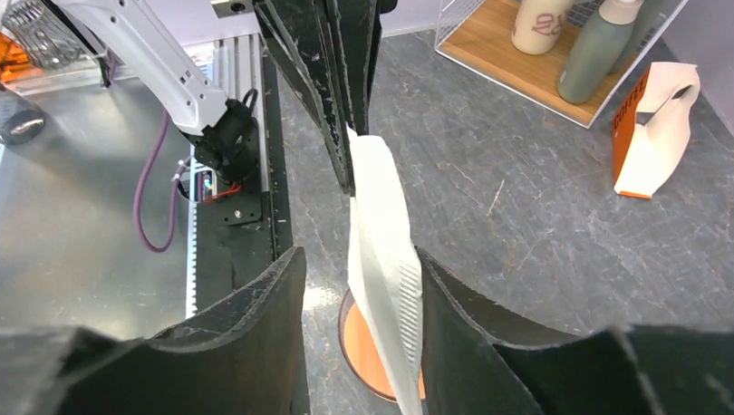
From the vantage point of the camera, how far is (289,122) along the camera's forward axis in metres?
0.676

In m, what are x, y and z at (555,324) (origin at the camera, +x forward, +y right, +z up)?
(0.510, 0.245, -0.153)

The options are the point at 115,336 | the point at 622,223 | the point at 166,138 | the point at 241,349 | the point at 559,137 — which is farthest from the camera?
the point at 166,138

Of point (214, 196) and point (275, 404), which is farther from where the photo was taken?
point (214, 196)

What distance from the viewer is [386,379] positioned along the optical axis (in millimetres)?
359

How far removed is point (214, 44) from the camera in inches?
30.20

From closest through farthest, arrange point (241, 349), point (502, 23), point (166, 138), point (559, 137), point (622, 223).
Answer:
point (241, 349) < point (622, 223) < point (559, 137) < point (166, 138) < point (502, 23)

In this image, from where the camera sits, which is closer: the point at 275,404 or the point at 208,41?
the point at 275,404

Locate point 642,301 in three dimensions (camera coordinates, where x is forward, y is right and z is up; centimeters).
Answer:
(51.7, 36.5, -12.4)

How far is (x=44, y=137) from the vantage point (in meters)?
0.690

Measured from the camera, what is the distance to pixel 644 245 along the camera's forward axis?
54.9 cm

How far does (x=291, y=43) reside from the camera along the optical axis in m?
0.127

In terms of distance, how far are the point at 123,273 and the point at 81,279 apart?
6.5cm

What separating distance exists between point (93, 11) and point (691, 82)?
0.706m

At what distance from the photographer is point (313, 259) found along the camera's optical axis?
22.29 inches

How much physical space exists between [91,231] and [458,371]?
0.692m

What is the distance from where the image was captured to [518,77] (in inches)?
26.65

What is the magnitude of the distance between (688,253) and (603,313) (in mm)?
158

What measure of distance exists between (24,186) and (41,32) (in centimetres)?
29.5

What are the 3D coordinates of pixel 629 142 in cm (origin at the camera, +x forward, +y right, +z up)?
(54.7, 36.6, 9.0)

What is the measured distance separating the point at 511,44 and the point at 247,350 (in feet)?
2.516

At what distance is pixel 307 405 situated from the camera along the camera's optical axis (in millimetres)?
486

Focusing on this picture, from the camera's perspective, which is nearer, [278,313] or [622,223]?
[278,313]
